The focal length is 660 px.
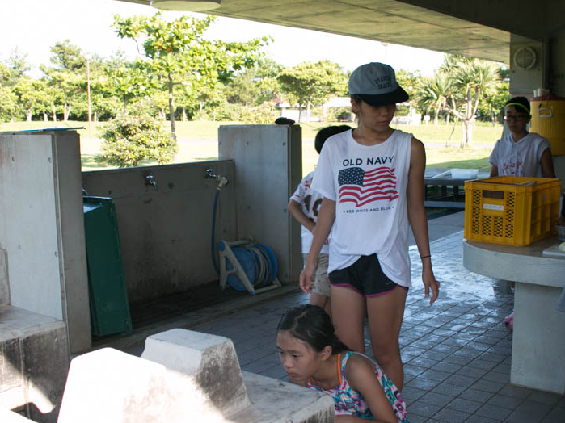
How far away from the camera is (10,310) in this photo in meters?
2.76

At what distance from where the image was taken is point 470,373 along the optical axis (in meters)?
4.65

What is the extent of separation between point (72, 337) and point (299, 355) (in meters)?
3.27

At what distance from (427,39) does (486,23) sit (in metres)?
2.63

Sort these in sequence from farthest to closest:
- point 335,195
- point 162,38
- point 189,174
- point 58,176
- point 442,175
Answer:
point 162,38, point 442,175, point 189,174, point 58,176, point 335,195

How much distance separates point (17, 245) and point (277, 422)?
4.30 metres

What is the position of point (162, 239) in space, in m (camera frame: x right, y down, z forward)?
(-1.22, 0.29, 6.79)

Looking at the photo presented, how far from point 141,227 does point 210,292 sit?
40.5 inches

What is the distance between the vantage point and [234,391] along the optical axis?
1.71 meters

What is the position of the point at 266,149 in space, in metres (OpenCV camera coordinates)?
(-0.17, -0.67, 7.21)

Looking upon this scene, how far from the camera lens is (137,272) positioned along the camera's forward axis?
659 cm

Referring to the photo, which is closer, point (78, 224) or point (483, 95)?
point (78, 224)

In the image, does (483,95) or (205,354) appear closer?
(205,354)

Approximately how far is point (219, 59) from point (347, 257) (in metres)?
17.9

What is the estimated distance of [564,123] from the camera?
26.9 feet

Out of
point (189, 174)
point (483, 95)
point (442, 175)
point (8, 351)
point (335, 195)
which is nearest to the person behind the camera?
point (8, 351)

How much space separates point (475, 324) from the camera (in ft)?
19.0

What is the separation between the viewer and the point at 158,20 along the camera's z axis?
758 inches

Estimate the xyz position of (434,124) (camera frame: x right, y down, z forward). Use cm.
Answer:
(1120, -640, 4853)

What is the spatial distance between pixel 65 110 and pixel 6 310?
32963mm

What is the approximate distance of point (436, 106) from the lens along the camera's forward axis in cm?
4126

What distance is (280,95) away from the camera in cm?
5254

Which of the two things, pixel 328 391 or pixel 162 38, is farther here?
pixel 162 38
